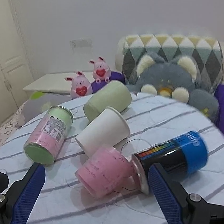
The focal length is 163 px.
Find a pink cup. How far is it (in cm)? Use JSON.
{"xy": [105, 174], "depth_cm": 21.3}
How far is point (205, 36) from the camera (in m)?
0.79
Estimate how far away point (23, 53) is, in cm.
186.0
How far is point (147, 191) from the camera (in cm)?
19.7
